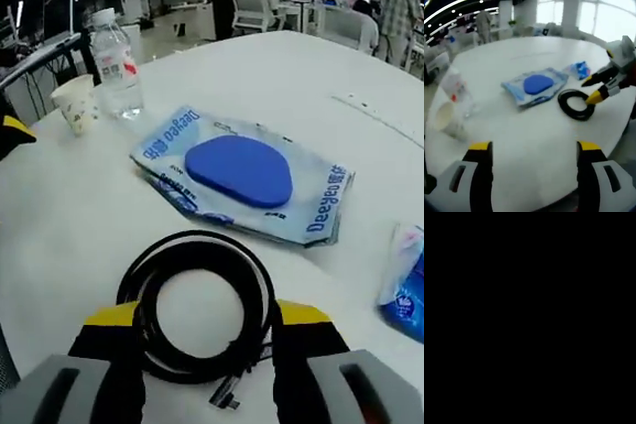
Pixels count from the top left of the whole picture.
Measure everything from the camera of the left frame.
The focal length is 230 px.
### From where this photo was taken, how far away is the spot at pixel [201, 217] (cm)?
About 19.7 cm

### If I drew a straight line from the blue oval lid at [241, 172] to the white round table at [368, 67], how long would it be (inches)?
About 24.5 in

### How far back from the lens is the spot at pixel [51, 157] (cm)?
About 28.0 cm

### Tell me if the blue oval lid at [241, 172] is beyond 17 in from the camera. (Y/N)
N

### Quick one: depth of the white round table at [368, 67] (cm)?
About 46.3 cm

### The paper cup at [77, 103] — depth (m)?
About 0.260 m

